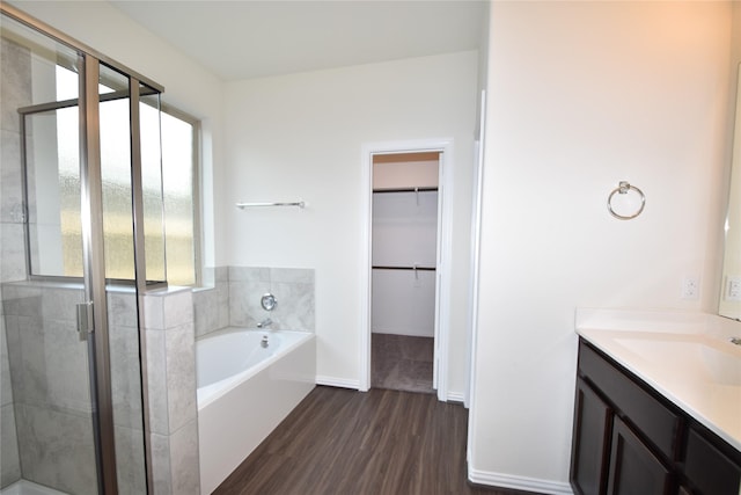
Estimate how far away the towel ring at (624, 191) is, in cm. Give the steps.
Opposite edges: (606, 200), (646, 200)
Actual size ~ 18.7 cm
Size in the image = 646 - 606 = 40 px
Focal length ~ 300 px
Depth = focal length * actual size / size in the image = 300 * 18.7 / 40 = 140.2 cm
